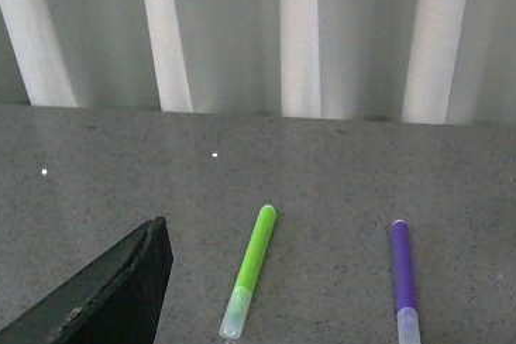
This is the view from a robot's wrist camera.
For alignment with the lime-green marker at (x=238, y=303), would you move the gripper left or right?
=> Left, as far as I can tell.
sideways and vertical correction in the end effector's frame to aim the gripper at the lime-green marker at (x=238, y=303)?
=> You'd move 8.3 cm to the left and 25.1 cm down.
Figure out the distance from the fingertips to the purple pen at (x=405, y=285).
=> Roughly 35.9 cm.
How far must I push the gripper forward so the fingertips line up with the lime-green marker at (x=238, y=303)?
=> That'd be 21.5 cm.
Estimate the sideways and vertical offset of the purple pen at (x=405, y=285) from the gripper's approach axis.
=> The alignment correction needed for the purple pen at (x=405, y=285) in the gripper frame is 4.2 cm to the right and 26.1 cm down.
